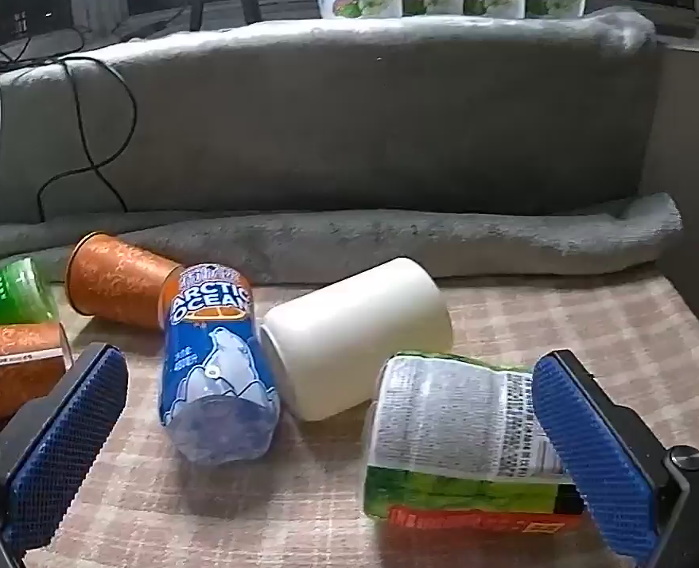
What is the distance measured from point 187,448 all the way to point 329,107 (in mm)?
266

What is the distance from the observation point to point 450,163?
1.275ft

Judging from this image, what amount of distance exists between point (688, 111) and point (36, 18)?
1.230m

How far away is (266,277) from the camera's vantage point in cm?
39.2

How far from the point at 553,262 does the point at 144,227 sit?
0.343m

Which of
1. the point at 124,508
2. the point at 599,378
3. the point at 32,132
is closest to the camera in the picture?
the point at 124,508

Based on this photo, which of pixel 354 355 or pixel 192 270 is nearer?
pixel 354 355

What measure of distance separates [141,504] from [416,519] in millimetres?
148

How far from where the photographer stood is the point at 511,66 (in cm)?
34.1

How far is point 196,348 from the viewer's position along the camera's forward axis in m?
0.248

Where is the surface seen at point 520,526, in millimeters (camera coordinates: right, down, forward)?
(73, 106, 183)

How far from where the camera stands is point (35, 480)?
6.8 centimetres

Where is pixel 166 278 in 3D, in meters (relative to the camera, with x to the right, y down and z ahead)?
(-0.127, -0.001, 0.326)

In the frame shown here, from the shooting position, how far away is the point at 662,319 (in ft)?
1.047

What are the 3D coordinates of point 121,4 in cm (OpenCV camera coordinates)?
(-55.4, -66.0, 94.9)

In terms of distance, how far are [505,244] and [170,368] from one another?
0.835ft

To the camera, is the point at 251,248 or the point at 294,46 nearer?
the point at 294,46

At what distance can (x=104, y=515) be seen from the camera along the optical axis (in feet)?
0.731

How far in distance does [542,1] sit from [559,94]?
5.91 inches

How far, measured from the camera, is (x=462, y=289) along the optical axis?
377 mm

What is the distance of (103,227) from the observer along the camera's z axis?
15.76 inches

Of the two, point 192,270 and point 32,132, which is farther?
point 32,132

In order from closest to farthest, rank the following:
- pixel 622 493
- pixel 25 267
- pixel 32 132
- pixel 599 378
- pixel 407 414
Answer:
pixel 622 493 < pixel 407 414 < pixel 599 378 < pixel 25 267 < pixel 32 132
